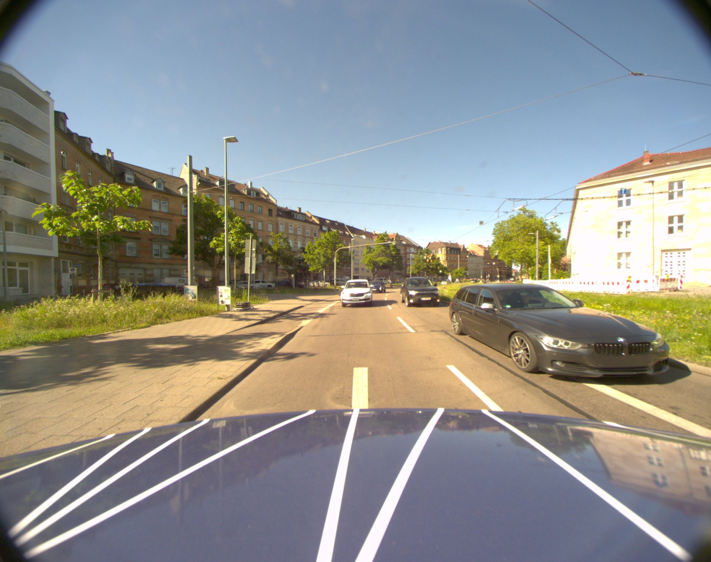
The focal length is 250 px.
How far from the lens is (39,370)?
4.46 m

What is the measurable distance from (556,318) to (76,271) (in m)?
36.3

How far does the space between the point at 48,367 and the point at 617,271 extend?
140 ft

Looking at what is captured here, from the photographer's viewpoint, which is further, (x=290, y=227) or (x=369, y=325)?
(x=290, y=227)

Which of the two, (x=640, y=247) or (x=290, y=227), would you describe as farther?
(x=290, y=227)

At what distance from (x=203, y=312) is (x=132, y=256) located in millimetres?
36981

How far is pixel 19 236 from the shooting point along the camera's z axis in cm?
2003

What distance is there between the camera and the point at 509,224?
56.5m

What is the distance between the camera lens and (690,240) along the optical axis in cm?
2517

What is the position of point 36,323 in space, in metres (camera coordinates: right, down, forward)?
(-9.79, 1.20, 7.62)

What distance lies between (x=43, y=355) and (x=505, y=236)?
68677 millimetres

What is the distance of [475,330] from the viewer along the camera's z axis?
5.54 m

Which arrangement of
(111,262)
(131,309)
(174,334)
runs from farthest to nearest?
(111,262) > (131,309) > (174,334)

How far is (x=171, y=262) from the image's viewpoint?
40403mm

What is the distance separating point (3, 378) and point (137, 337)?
294 centimetres

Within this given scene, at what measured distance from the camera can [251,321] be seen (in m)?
10.3

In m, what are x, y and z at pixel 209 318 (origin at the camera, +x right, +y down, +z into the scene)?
(-6.35, 1.48, 10.74)

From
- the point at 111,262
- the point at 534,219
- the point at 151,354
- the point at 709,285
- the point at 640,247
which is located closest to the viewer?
the point at 151,354

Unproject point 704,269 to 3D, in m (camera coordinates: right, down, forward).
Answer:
(34.29, -1.39, 24.62)

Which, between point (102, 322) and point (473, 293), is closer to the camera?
point (473, 293)

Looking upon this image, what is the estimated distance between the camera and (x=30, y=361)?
16.1 feet

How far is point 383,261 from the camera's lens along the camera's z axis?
2263 inches

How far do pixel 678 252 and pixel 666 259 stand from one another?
40.8 inches
